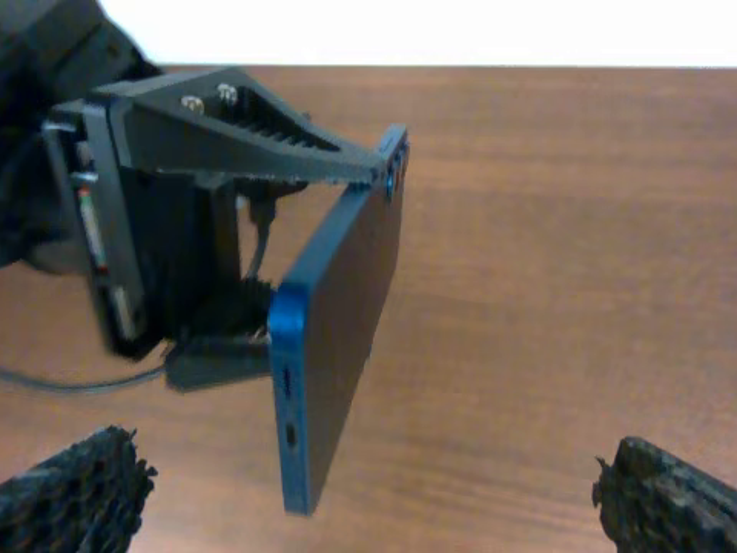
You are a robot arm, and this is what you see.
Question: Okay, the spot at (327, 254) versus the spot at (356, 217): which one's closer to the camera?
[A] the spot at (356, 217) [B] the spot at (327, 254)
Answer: [B]

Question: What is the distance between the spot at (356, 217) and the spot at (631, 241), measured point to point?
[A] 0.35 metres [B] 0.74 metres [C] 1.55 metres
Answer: [A]

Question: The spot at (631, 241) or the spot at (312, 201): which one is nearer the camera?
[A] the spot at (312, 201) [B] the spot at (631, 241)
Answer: [B]

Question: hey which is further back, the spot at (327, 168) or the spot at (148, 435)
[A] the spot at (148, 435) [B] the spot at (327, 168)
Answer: [A]

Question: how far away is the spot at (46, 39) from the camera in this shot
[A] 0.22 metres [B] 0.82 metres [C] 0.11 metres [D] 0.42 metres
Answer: [A]

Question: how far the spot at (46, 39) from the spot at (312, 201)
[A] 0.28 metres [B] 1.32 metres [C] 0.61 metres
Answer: [A]

